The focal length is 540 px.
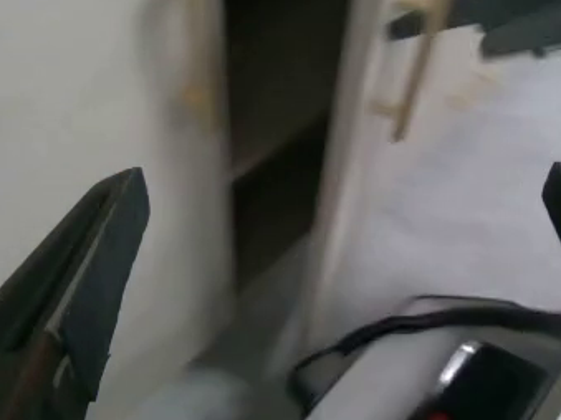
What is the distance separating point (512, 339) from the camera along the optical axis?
598 millimetres

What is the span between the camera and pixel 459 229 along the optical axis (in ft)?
3.198

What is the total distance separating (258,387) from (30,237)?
0.507 m

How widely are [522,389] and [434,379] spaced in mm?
97

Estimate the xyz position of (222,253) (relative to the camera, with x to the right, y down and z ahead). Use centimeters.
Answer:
(-6.9, 5.3, 66.4)

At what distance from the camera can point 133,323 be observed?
0.588 meters

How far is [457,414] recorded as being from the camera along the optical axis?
54.9cm

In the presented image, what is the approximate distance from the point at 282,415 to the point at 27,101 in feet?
2.014

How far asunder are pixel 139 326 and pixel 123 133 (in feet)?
0.930

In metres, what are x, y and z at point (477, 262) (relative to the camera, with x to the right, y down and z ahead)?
(0.353, 0.093, 0.946)

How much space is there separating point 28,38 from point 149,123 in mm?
124

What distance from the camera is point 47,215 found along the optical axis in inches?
14.98

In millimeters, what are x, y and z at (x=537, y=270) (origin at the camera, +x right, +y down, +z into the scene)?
(468, 110, 955)

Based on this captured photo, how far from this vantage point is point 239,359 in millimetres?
821

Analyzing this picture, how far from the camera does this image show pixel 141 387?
725 mm

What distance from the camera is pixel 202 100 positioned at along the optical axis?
1.441 ft

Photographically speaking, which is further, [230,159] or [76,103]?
[230,159]

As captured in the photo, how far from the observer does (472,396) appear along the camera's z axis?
559 millimetres
